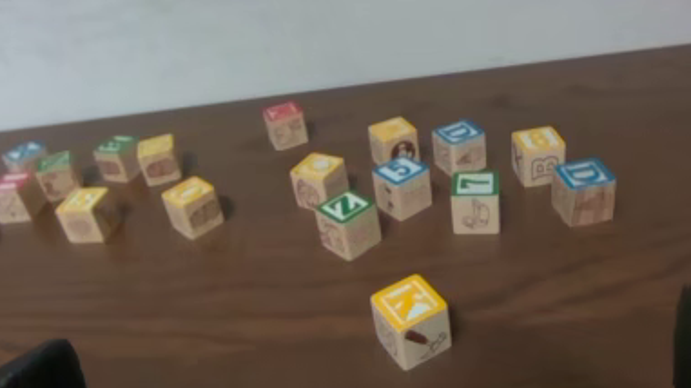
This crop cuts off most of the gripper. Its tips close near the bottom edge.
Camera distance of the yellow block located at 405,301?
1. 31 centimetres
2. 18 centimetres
1

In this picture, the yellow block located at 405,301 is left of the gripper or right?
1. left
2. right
2

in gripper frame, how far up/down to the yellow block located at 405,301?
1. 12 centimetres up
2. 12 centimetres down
2

